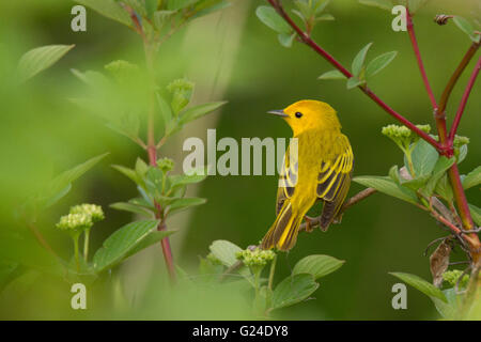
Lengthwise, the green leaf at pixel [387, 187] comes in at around 2in.
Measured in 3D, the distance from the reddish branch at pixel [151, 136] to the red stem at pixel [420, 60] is 8in.
